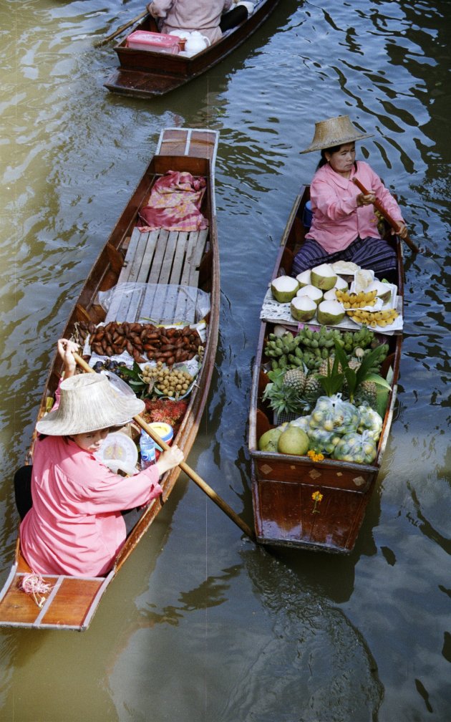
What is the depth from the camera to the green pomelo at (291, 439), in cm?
387.7
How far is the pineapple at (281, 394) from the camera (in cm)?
444.1
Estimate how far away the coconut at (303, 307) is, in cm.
500.0
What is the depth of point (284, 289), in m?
5.21
